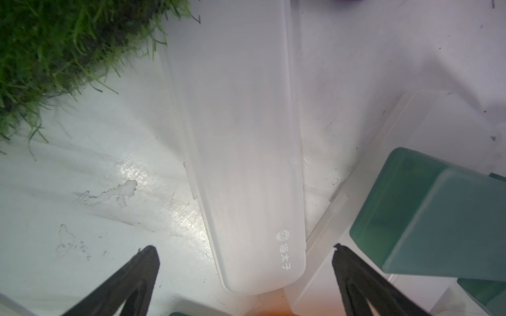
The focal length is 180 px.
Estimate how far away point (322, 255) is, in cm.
14.7
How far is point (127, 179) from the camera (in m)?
0.128
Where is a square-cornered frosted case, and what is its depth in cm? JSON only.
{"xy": [227, 59], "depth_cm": 11.3}
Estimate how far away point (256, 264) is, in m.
0.166
